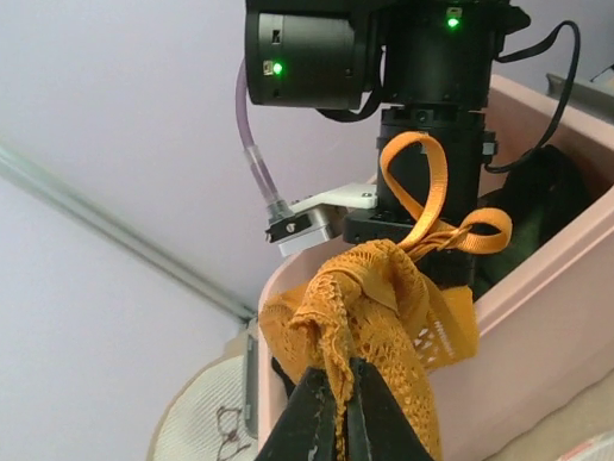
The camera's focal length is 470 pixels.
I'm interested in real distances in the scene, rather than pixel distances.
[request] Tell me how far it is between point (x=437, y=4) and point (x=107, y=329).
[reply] Around 63.7 cm.
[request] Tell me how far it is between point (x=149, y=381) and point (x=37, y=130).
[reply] Around 39.4 cm.
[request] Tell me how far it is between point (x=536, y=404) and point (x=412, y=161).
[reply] Around 19.3 cm.
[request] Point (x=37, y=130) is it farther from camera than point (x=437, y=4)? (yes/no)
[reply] Yes.
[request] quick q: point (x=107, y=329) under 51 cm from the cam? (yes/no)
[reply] No.
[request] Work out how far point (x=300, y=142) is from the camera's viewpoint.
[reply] Around 65.4 cm.
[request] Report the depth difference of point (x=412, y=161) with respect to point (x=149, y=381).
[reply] Around -45.2 cm.
